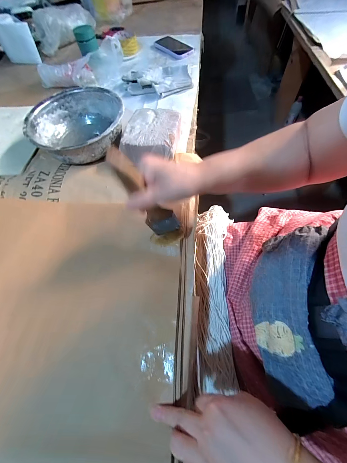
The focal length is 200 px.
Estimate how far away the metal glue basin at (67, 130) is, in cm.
47.4
